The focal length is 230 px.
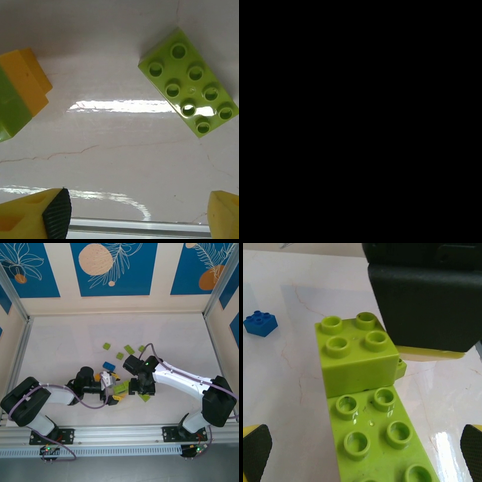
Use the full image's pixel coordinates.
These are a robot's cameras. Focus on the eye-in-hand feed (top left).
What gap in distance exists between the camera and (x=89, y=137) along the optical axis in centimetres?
18.6

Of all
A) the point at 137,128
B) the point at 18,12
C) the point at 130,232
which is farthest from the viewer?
the point at 130,232

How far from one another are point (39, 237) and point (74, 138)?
0.121 m

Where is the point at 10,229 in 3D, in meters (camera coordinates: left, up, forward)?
(0.034, -0.034, 0.075)

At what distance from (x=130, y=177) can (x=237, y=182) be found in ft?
0.294

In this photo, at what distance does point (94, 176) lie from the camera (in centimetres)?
20.5

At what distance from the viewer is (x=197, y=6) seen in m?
0.132

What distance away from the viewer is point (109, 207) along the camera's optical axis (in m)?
0.221

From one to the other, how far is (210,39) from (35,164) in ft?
0.563

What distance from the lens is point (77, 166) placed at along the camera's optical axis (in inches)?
7.95

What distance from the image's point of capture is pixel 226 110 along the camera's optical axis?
0.138 metres

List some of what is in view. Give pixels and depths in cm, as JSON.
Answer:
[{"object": "loose green eight-stud brick", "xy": [189, 82], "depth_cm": 13.5}, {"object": "aluminium rail", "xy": [142, 237], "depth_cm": 23.4}]

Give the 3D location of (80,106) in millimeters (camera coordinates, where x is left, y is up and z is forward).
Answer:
(28, 9, 174)

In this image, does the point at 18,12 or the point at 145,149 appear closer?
the point at 18,12

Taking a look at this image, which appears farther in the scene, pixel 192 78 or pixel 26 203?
pixel 192 78

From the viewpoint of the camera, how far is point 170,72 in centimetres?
13.3

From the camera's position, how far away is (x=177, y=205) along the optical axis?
0.208 m

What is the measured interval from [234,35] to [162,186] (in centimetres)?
13.1
